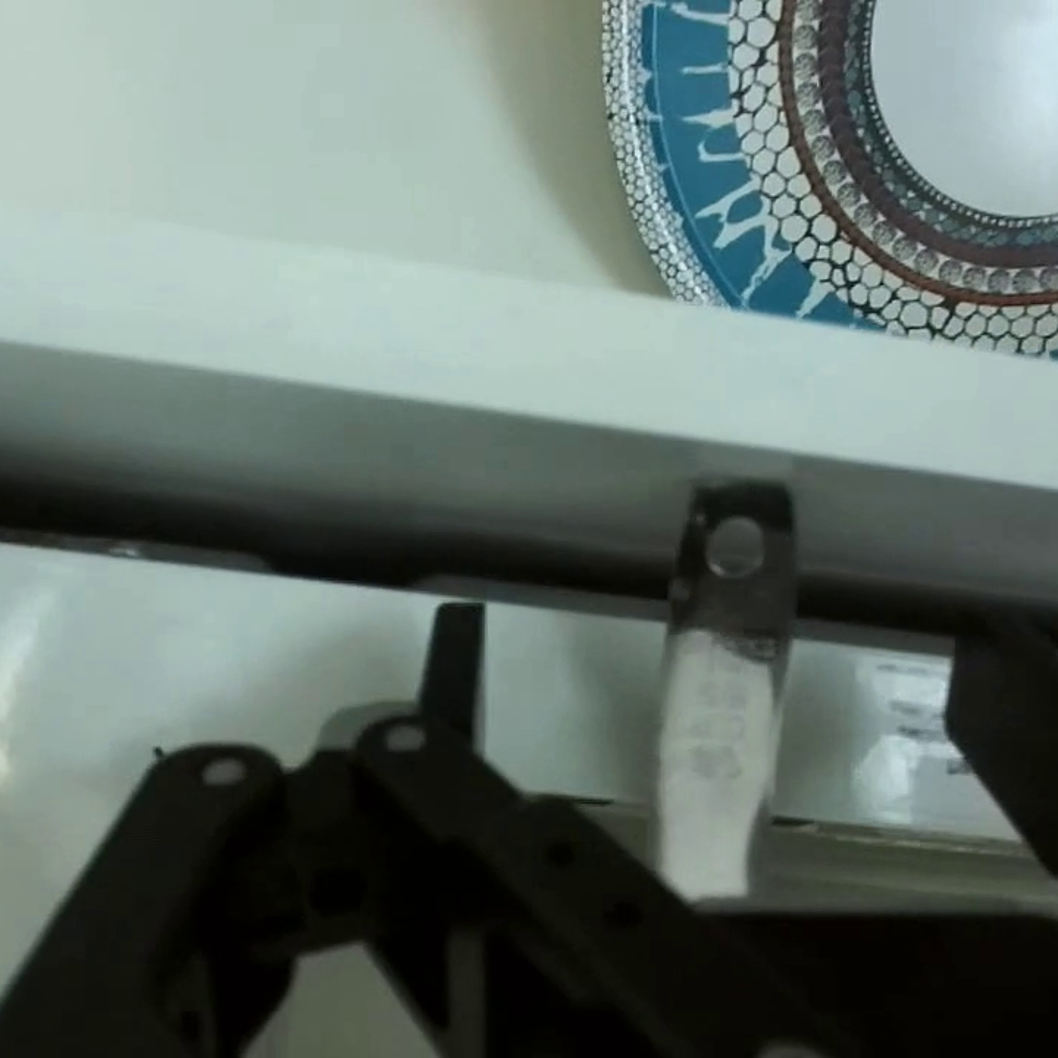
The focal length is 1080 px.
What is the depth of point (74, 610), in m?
0.165
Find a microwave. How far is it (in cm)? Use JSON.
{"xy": [69, 704], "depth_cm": 16.3}
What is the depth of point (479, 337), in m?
0.137
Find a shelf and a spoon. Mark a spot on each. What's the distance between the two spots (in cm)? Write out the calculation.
Shelf: at (450, 340), depth ≈ 13.6 cm
Spoon: at (723, 733), depth ≈ 15.3 cm
Gap in the image plane ≈ 6.5 cm
Depth gap = 15.3 - 13.6 = 1.7 cm
Total distance = sqrt(gap in the image plane^2 + depth gap^2) = sqrt(6.5^2 + 1.7^2) = 6.7 cm
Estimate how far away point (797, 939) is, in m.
0.092
